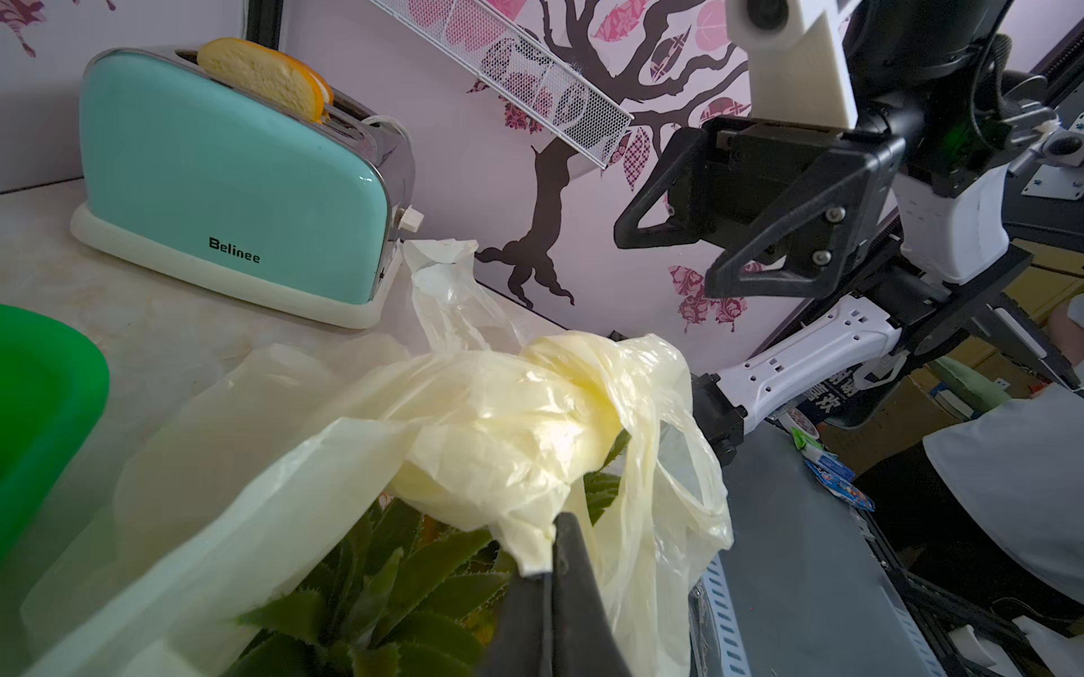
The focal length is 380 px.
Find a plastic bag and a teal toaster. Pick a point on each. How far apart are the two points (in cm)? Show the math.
Plastic bag: at (480, 431), depth: about 8.9 cm
Teal toaster: at (257, 203), depth: about 35.5 cm
Gap in the image plane: about 28.7 cm
Depth gap = 35.5 - 8.9 = 26.6 cm
Total distance = sqrt(gap in the image plane^2 + depth gap^2) = sqrt(28.7^2 + 26.6^2) = 39.1 cm
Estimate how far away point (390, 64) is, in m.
0.597
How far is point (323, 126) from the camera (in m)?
0.352
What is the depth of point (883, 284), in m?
0.417
